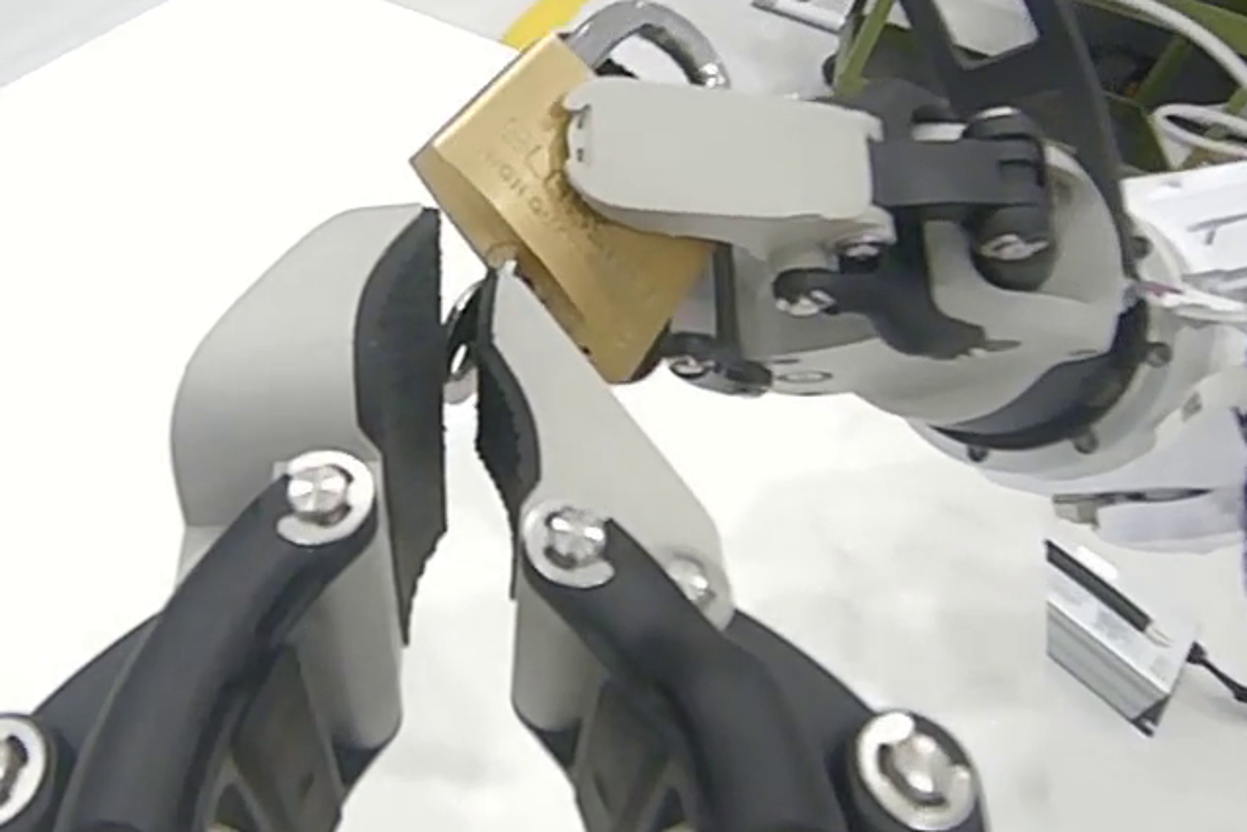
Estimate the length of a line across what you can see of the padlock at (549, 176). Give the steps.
Physical size ≈ 4.3 cm
Opposite edges: (476, 98), (674, 309)
Apparent size = √((674 - 476)² + (309 - 98)²) = 289 px
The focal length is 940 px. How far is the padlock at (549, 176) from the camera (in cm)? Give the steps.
Distance from the camera = focal length × physical size / apparent size = 940 × 4.3 / 289 = 14.0 cm
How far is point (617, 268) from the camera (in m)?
0.137
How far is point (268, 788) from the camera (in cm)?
7.9
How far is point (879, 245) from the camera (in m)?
0.147
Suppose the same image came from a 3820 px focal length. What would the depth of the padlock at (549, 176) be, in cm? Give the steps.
Distance from the camera = focal length × physical size / apparent size = 3820 × 4.3 / 289 = 56.8 cm
